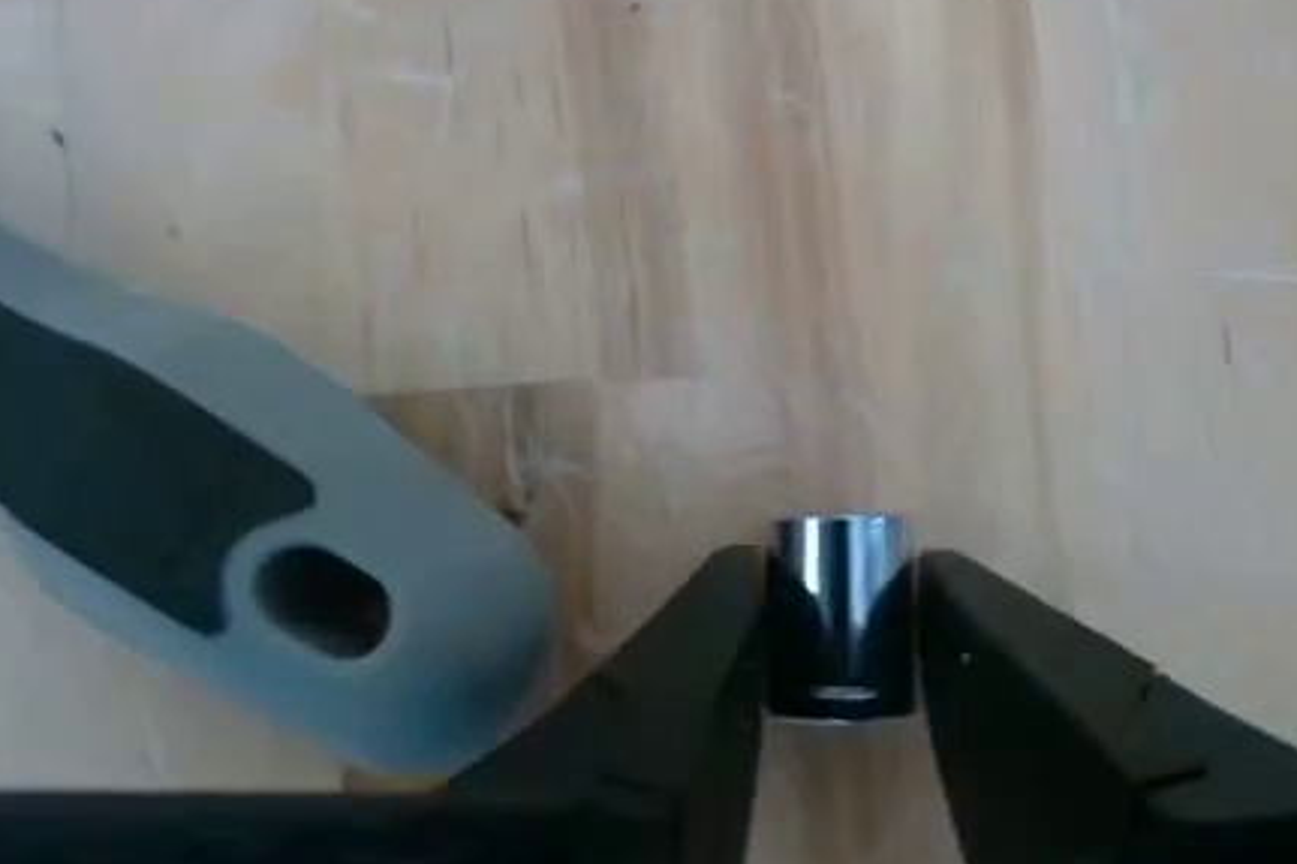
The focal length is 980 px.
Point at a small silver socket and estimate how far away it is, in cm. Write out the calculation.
Location: (841, 606)
Edges: (842, 516), (842, 721)
Size in pixels = 721 - 516 = 205 px
Real size ~ 2.0 cm
Depth = focal length * real size / size in pixels = 980 * 2.0 / 205 = 9.6 cm
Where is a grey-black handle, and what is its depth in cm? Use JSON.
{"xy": [133, 513], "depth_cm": 7.8}
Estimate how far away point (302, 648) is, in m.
0.08
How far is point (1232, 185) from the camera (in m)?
0.12
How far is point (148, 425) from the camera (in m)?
0.08
